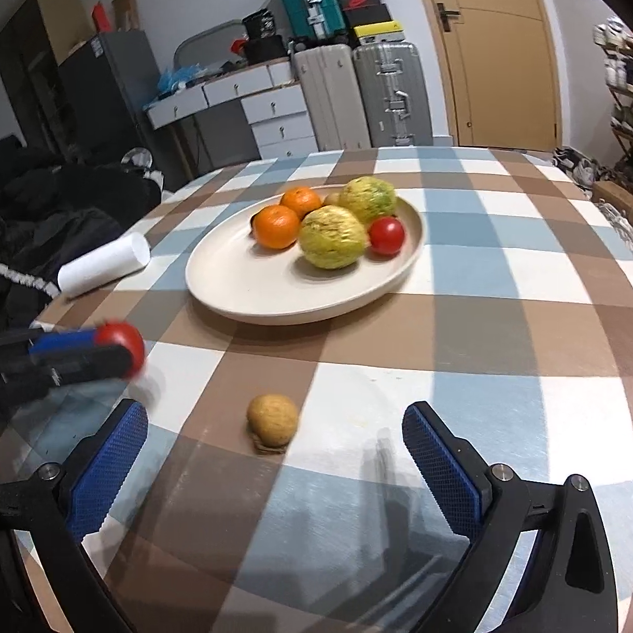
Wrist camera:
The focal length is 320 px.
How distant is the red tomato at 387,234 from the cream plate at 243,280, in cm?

Roughly 12.3 centimetres.

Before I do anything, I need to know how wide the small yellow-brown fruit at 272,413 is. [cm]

Roughly 2.4 centimetres.

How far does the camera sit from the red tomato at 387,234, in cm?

Roughly 22.4 centimetres.

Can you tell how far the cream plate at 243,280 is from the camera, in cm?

Roughly 26.7 centimetres.

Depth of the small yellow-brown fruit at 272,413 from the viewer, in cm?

Roughly 14.4 centimetres.

